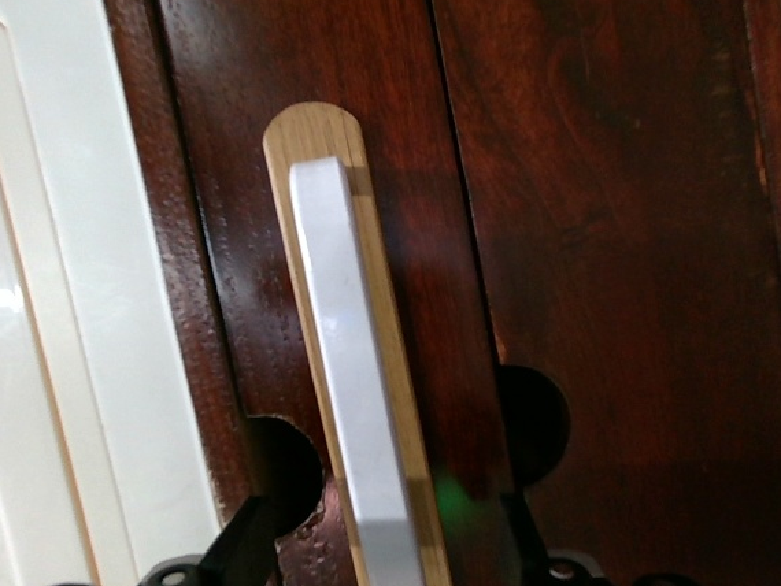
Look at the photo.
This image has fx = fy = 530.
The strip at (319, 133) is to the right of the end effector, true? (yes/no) no
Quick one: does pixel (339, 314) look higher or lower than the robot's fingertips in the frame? Higher.
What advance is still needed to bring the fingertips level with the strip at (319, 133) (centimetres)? 0.8 cm forward.
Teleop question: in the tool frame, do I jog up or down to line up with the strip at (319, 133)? Up.
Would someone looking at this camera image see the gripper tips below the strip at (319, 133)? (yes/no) Yes.
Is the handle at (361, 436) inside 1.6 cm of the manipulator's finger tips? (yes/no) no
